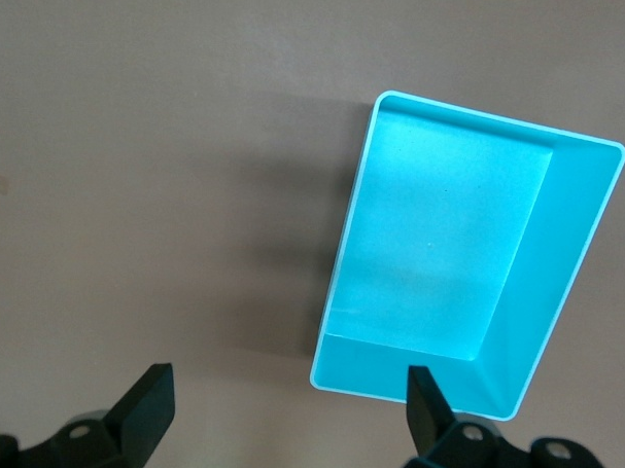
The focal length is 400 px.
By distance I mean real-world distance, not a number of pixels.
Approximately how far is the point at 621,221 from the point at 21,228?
2.460 feet

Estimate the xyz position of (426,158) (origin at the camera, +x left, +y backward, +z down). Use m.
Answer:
(-0.134, -0.465, -0.088)

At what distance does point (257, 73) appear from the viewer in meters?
0.44

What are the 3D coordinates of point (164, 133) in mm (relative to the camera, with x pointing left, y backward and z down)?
(173, -465, -118)

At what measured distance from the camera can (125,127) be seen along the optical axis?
464 mm

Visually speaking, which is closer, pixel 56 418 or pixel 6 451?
pixel 6 451

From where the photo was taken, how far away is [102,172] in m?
0.48

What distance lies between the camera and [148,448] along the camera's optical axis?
0.13 metres

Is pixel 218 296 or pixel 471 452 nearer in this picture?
pixel 471 452

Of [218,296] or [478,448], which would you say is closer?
[478,448]

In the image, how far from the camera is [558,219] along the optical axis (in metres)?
0.43

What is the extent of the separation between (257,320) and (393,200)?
237 millimetres

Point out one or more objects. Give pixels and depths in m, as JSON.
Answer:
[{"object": "box", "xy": [565, 271], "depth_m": 0.404}]

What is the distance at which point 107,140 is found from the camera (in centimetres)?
46.9

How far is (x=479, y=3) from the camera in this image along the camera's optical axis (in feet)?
1.38

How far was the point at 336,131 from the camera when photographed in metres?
0.46

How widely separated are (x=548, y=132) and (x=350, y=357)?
0.33 m

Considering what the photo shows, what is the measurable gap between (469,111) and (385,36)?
0.14 m
